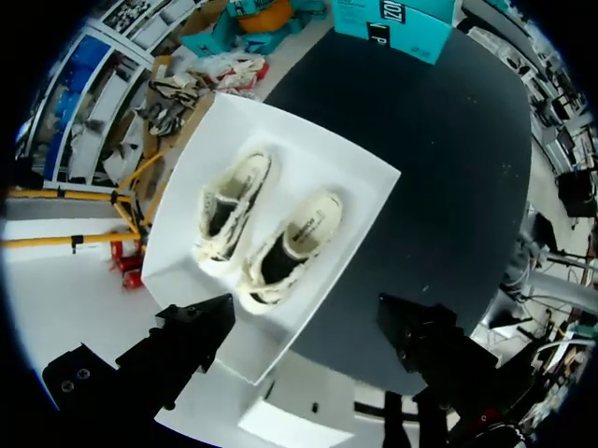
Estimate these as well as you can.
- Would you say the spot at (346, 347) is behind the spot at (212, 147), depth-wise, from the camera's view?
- Yes.
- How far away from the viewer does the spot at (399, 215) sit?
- ~0.330 metres.
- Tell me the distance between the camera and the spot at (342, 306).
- ~0.352 metres.
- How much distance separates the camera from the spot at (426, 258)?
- ~0.320 metres.
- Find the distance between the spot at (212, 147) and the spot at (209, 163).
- ~0.034 metres.
